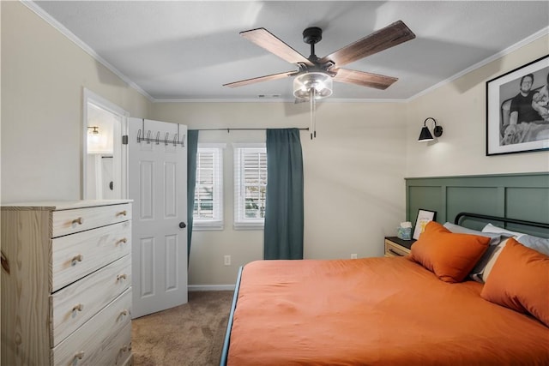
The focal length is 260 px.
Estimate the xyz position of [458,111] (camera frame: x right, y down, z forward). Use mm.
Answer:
(2039, -789, 2877)

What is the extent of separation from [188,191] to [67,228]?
2135 mm

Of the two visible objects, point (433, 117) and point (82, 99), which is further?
point (433, 117)

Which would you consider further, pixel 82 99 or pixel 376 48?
pixel 82 99

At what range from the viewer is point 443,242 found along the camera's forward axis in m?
2.13

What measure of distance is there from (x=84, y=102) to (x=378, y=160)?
3.49 m

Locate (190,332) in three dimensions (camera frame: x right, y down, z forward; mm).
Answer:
(-829, 1479, 2572)

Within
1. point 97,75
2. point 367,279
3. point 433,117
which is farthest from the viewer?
point 433,117

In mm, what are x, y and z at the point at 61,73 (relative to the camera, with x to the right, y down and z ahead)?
(-1629, -839, 1983)

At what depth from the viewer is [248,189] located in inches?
146

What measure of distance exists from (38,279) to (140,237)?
1.62 m

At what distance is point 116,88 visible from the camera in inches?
108

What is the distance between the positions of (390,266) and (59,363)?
7.77 feet

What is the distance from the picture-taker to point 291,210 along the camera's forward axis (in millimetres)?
3592

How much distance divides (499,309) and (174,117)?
3838 mm

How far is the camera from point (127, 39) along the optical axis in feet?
7.06

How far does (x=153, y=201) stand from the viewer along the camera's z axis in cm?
299

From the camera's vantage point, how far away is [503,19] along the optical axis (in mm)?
1898

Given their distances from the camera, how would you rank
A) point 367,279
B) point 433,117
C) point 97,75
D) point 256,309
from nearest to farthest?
point 256,309 < point 367,279 < point 97,75 < point 433,117

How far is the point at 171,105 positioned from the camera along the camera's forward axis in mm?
3646

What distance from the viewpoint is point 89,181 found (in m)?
3.74

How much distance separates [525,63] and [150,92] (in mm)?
3908

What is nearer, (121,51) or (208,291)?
(121,51)
